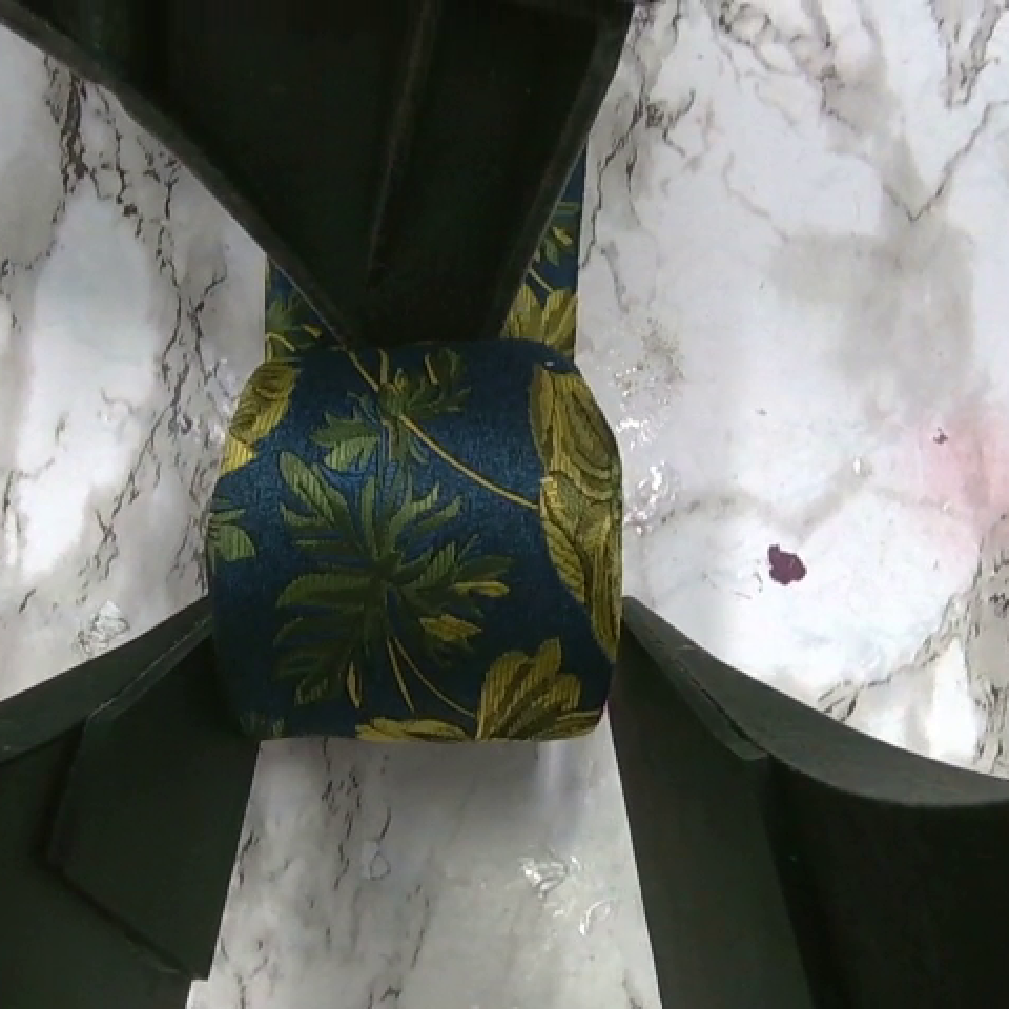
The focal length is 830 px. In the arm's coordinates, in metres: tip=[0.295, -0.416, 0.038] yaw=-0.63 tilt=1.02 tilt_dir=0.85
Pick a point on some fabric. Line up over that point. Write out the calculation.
Fabric: pixel (417, 513)
Going straight down, the gripper lands at: (426, 618)
Error right in the image ≈ -0.005 m
Error up in the image ≈ 0.014 m
Image right, in the arm's axes = (cos(yaw), sin(yaw)) = (cos(-0.63), sin(-0.63)) = (0.808, -0.589)
Image up, in the arm's axes = (-sin(yaw), cos(yaw)) = (0.589, 0.808)
Move = error right * image right + error up * image up = -0.005 * (0.808, -0.589) + 0.014 * (0.589, 0.808) = (0.004, 0.014) m
Target = tip + move = (0.295, -0.416) + (0.004, 0.014) = (0.299, -0.402) m
Length of the move = sqrt(0.004^2 + 0.014^2) = 0.015 m
Lined up before the move (within 0.02 m)? 0.015 < 0.02, so yes
